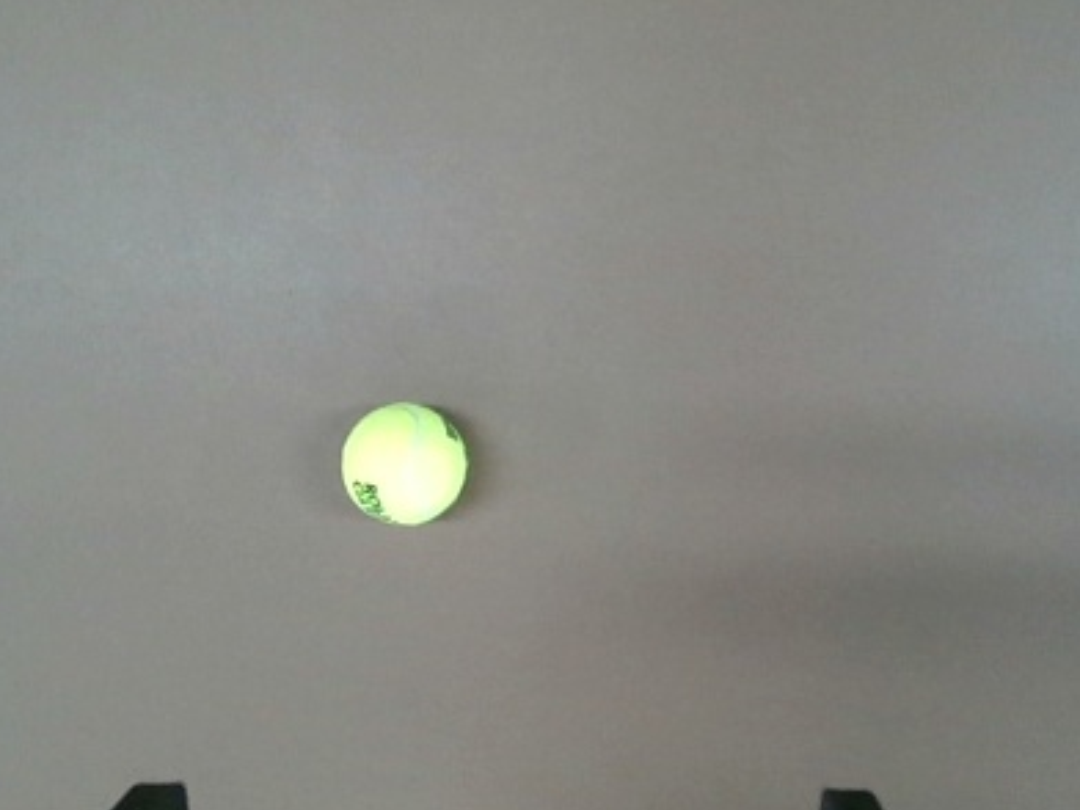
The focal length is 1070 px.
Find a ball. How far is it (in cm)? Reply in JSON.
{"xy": [406, 461], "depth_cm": 58.0}
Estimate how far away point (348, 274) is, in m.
0.62
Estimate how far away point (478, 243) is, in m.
0.62
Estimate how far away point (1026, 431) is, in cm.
62.7
